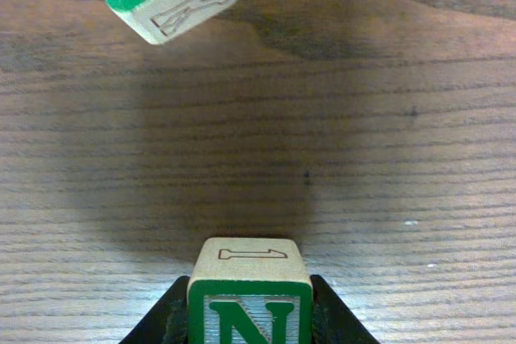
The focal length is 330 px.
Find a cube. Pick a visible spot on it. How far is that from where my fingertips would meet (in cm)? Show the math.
Where the fingertips would meet: pixel (239, 296), depth: about 9.5 cm
Cube: pixel (250, 284), depth: about 7.5 cm
Forward = object depth - fingertip depth = 7.5 - 9.5 = -2.0 cm
Right of the fingertips: about 0.3 cm
Down from the fingertips: about -1.0 cm
Distance = sqrt(forward^2 + right^2 + down^2) = sqrt((-2.0)^2 + 0.3^2 + (-1.0)^2) = 2.3 cm
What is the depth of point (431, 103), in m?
0.101
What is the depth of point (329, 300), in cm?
7.5
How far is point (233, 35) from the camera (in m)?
0.095
